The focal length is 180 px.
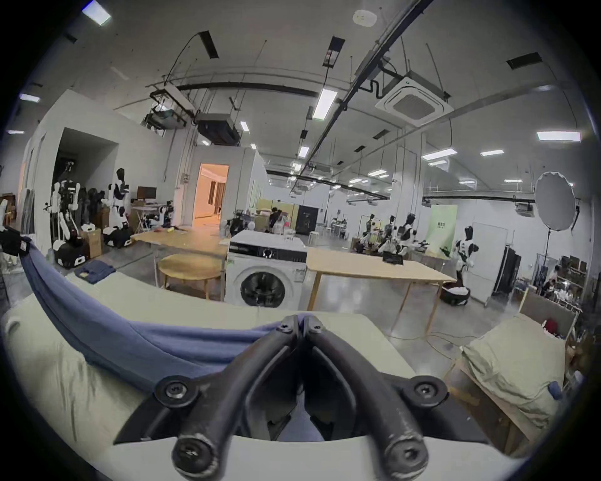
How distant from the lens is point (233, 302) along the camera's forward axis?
4.214ft

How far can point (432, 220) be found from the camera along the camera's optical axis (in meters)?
4.115

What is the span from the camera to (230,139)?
495.2 centimetres

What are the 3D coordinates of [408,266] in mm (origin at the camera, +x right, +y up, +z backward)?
(1295, -302, -1860)

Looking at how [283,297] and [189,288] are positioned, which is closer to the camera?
[283,297]

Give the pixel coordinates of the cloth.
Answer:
[300,320]

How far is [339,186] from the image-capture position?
7874 millimetres

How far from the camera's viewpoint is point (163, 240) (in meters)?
1.242

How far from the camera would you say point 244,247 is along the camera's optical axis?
122.3cm

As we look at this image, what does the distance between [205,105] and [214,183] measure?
3.153 m

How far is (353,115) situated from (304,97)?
197.4 cm

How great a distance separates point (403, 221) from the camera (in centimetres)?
568.7

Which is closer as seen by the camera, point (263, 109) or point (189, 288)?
point (189, 288)

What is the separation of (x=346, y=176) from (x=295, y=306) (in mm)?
8583

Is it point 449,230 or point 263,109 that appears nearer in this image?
point 449,230

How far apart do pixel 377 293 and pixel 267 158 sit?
825.5 cm

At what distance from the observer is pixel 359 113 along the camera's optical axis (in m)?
5.192

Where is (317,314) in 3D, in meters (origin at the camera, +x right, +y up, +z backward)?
(0.094, -0.414, -0.937)
